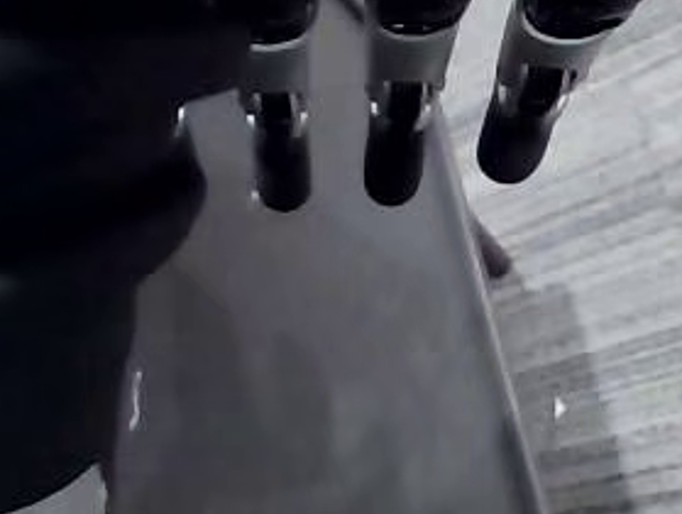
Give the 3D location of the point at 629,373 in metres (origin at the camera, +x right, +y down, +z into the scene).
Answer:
(0.228, 0.093, 0.597)

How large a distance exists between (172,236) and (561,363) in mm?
608

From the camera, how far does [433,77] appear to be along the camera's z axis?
0.495 ft

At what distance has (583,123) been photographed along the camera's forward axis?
0.664 metres

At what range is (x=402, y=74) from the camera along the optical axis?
0.473 ft

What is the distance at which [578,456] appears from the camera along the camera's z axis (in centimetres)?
59.8

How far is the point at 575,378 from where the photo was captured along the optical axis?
2.022 ft

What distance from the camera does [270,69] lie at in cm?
12.2

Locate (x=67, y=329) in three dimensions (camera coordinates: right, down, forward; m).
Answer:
(-0.020, 0.005, 0.052)

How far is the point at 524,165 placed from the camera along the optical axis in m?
0.163

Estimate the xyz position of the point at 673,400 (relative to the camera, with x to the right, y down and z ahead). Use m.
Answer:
(0.253, 0.110, 0.576)

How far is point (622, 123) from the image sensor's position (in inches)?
25.51

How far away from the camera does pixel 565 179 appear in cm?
66.0
